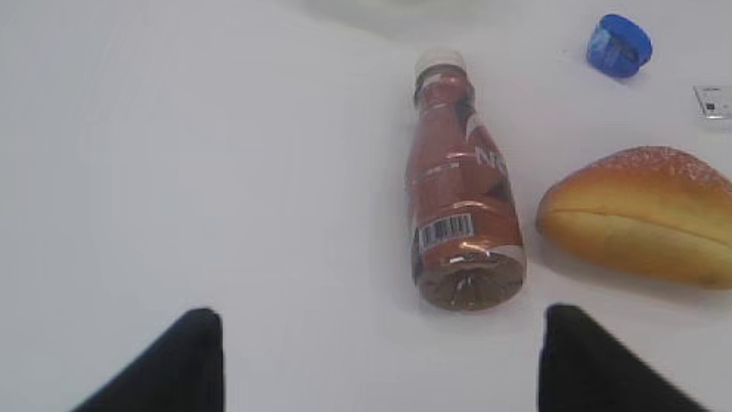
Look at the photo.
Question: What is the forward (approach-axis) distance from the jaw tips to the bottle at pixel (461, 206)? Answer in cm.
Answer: 22.6 centimeters

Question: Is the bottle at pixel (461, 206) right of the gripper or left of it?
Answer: right

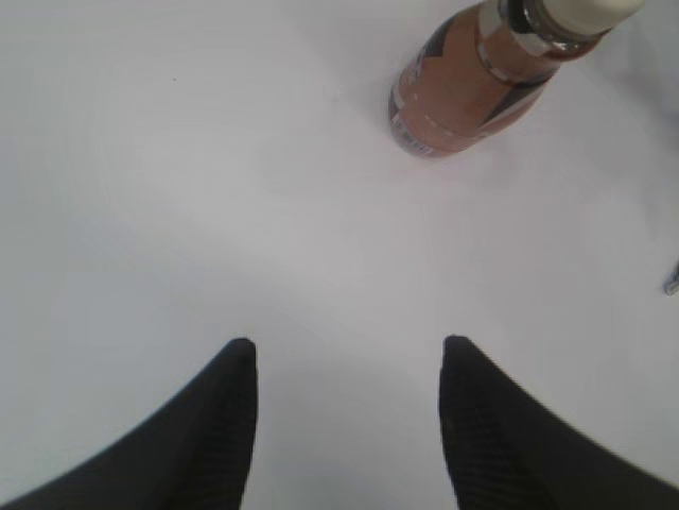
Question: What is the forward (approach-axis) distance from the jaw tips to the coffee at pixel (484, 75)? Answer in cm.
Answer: 11.7 centimeters

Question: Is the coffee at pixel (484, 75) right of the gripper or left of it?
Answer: right

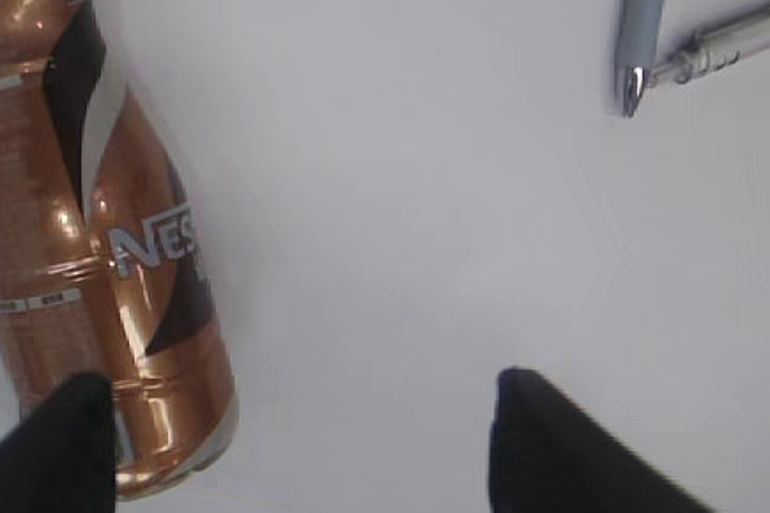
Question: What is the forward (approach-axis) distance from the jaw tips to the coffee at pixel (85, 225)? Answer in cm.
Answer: 9.2 centimeters

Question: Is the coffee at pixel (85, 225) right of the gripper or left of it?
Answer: left

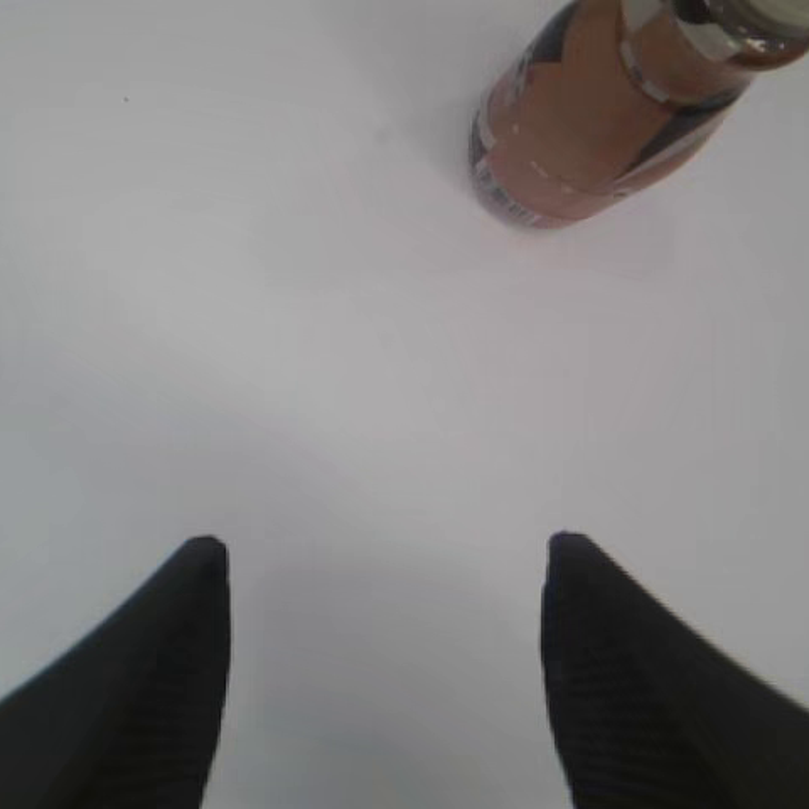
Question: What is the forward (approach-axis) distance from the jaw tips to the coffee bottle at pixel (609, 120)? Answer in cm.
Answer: 12.3 centimeters

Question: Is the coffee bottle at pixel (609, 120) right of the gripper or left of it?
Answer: right

